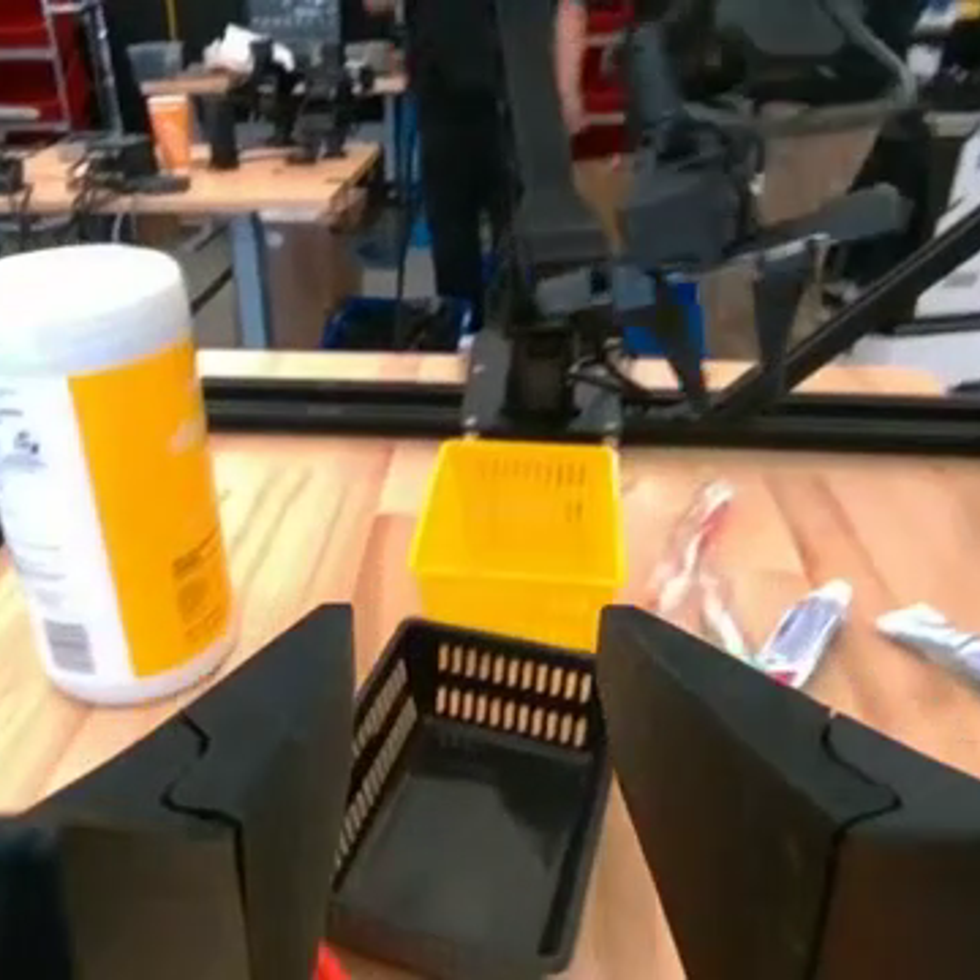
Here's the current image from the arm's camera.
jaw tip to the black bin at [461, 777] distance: 321 millimeters
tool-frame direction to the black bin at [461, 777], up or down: down
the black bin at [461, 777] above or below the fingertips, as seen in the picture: below
